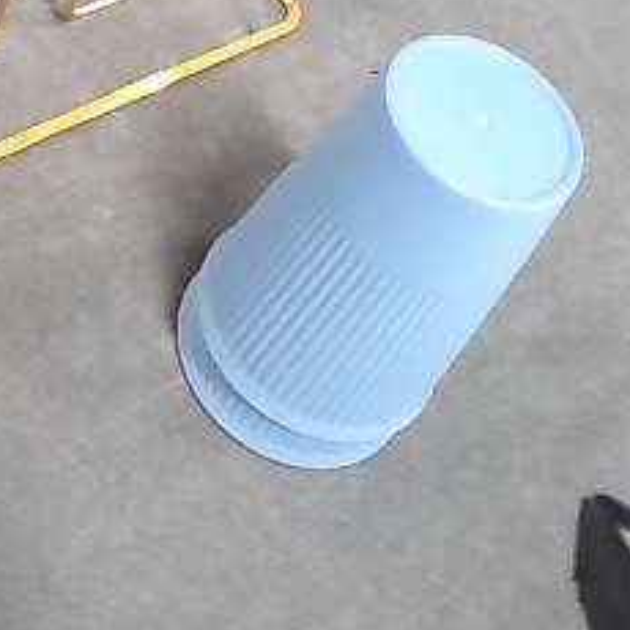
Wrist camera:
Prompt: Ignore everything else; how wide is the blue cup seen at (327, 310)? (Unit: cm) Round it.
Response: 7

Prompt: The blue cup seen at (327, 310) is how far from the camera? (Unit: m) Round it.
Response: 0.34

